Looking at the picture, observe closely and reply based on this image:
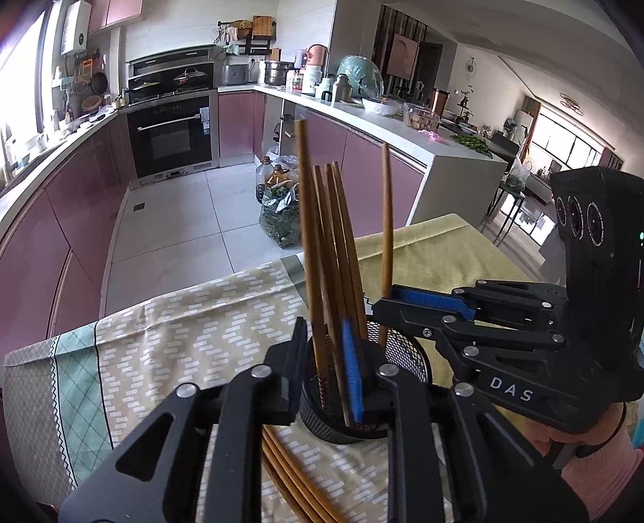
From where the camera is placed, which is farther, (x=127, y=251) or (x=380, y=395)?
(x=127, y=251)

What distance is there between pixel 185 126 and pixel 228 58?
0.895 metres

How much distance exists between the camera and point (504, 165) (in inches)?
32.69

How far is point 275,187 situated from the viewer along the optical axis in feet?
4.461

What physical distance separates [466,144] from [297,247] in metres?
1.046

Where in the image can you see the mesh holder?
(406, 354)

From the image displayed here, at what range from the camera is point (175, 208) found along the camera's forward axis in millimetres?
1576

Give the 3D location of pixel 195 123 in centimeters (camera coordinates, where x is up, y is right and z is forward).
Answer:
(117.3, -110.2, 168.3)

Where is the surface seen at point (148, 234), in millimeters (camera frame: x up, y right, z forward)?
(172, -1174, 1351)

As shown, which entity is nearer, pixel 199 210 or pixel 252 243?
pixel 252 243

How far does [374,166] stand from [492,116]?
18.322 ft

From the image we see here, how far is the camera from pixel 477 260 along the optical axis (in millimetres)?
397

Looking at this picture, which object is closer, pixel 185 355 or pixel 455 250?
pixel 185 355

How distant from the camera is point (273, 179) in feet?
4.900

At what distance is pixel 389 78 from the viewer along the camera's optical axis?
2.692m

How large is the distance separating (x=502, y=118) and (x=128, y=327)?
23.021 ft

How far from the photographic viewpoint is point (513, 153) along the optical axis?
1771 mm

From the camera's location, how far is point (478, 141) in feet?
2.664
